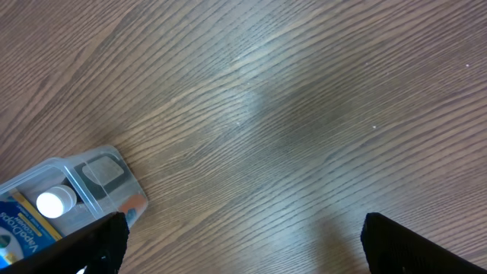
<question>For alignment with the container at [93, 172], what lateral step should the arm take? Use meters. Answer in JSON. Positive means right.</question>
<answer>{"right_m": -0.180}</answer>
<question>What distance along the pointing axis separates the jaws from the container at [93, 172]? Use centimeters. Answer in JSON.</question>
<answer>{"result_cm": 18.0}</answer>
